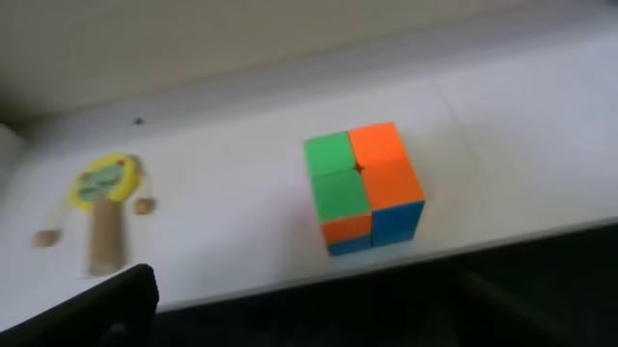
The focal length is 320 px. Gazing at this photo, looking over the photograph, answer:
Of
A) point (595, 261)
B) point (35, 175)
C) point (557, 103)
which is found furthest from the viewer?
point (35, 175)

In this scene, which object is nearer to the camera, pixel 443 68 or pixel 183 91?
pixel 443 68

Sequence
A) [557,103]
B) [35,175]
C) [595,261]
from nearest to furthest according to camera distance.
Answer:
[595,261]
[557,103]
[35,175]

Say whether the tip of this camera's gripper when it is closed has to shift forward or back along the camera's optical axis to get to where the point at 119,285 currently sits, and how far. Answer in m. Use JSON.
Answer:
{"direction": "back", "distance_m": 0.020}

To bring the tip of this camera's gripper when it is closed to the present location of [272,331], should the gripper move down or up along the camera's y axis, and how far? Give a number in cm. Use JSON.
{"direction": "down", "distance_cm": 5.8}

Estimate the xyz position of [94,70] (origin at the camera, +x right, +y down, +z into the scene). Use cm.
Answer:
(-18.7, -9.3, 27.5)

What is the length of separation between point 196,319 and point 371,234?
0.114 metres

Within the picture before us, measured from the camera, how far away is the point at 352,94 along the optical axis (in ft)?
0.872

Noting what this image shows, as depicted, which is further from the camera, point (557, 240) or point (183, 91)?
point (183, 91)

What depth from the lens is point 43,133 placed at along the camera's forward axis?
29.7cm

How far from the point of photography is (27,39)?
0.242 meters

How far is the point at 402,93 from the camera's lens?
25.8 centimetres

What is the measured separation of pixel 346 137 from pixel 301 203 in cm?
6.0

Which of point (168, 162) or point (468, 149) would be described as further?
point (168, 162)

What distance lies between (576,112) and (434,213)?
5.35 inches

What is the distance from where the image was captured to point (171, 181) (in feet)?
0.792

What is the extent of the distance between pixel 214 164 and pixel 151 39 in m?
0.121

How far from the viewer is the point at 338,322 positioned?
17.6 cm

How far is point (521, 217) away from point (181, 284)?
0.210 metres

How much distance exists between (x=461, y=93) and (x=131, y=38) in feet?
0.886

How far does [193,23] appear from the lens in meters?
0.257

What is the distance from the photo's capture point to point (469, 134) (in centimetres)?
22.6

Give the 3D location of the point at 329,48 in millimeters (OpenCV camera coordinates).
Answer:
(21, -122, 301)

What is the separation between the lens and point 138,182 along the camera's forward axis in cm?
24.4

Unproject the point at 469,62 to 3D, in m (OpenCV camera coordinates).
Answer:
(0.138, -0.098, 0.268)

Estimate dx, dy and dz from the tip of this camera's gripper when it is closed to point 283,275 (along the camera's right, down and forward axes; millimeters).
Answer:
(-15, 28, 88)

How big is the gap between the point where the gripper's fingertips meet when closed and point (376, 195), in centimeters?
6.6
